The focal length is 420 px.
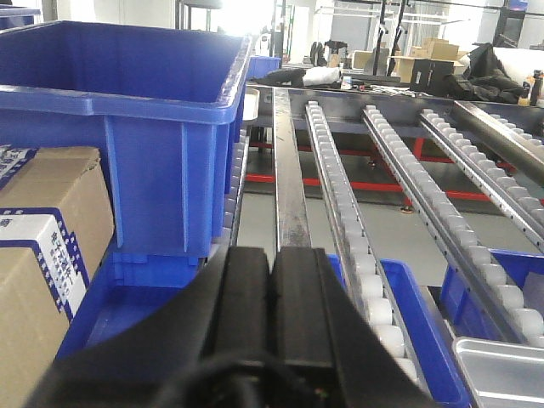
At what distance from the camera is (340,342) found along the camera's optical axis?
0.08m

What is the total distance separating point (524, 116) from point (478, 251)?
770mm

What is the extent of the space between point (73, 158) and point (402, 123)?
3.306 ft

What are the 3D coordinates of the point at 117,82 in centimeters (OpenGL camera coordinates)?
(-26.9, 19.0, -78.2)

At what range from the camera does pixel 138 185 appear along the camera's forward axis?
15.48 inches

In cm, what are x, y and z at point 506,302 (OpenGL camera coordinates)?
(25.3, -12.2, -44.1)

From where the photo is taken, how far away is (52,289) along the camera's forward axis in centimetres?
29.7

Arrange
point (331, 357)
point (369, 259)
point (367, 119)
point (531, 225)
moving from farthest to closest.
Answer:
point (367, 119)
point (531, 225)
point (369, 259)
point (331, 357)

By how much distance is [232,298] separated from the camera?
9.4cm

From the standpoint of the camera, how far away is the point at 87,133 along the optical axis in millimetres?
366

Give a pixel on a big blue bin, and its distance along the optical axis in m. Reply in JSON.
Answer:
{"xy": [128, 110], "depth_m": 0.342}

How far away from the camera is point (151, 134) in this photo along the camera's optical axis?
36.3 centimetres

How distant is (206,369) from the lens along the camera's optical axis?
6.6 centimetres

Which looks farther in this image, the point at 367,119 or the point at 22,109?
the point at 367,119

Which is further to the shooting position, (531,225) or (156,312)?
(531,225)

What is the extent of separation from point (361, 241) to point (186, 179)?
24.5 centimetres

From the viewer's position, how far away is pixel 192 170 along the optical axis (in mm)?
382

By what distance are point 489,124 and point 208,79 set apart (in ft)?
2.13
